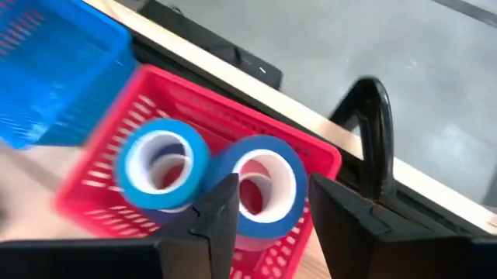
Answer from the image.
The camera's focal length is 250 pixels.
sideways offset of the red basket seen at (159,96) from fingertips: Left: 84 mm.
the blue tape roll seen at (166,136) lateral side vs the fingertips: Left.
fingers to the blue tape roll seen at (166,136) forward along the gripper's axis: 64 mm.
the red basket seen at (159,96) forward distance from tips along the gripper's axis: 98 mm.
